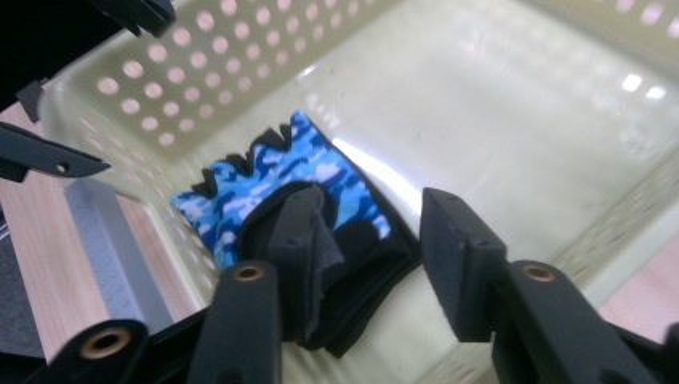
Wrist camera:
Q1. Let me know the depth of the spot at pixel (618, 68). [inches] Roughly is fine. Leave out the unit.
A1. 8

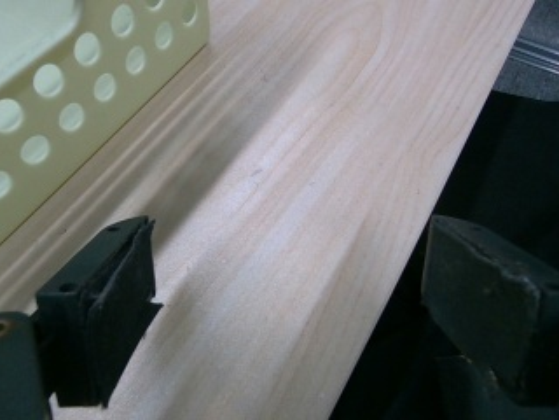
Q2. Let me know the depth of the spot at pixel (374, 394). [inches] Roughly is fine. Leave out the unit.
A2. 7

